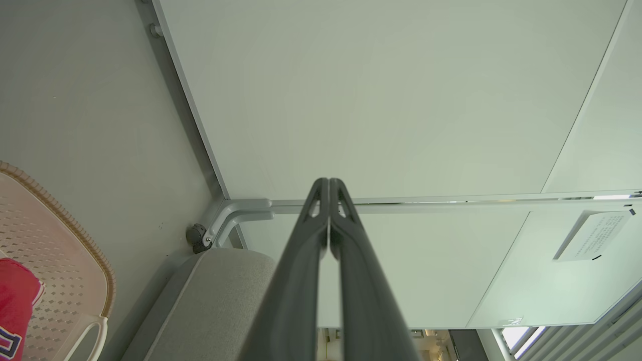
lens-to-point at column 536, row 18 distance - 551 millimetres.
depth at the point at column 79, row 142 - 469 millimetres.
the point at column 201, row 200 or the point at column 202, row 116 in front - The point at column 202, row 116.
range offset the point at column 390, row 196 behind the point at column 188, row 70 - 198 millimetres.
the point at column 512, row 230 camera depth - 933 millimetres.
